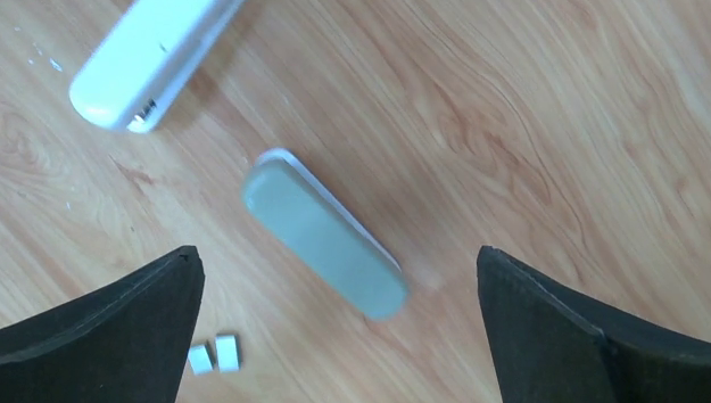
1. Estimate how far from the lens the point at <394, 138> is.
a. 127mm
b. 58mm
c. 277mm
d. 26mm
c.
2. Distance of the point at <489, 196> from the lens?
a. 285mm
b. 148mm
a.
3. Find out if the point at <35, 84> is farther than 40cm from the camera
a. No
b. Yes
a.
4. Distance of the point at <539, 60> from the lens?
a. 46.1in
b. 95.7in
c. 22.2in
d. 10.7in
d.
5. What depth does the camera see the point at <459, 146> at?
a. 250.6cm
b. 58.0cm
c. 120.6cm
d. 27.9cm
d.
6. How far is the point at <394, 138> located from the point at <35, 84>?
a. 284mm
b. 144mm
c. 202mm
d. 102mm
c.
